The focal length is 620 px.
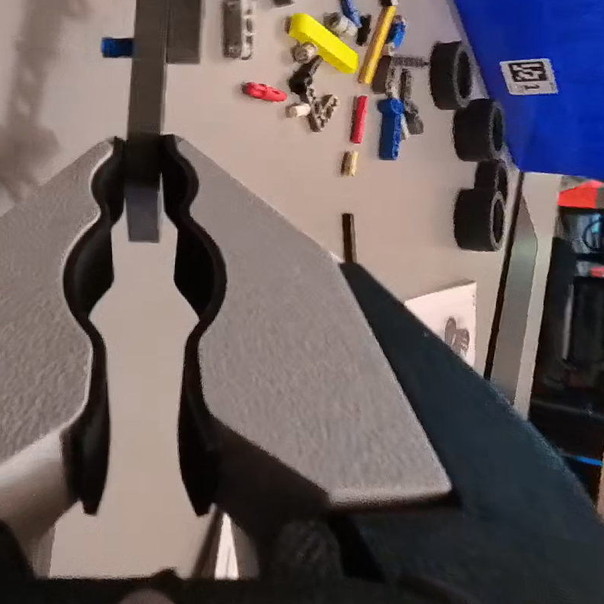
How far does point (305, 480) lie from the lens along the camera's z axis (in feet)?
0.232

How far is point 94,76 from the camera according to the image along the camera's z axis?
16.0 centimetres

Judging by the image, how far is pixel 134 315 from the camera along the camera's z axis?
189 millimetres

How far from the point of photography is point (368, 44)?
32.0 cm
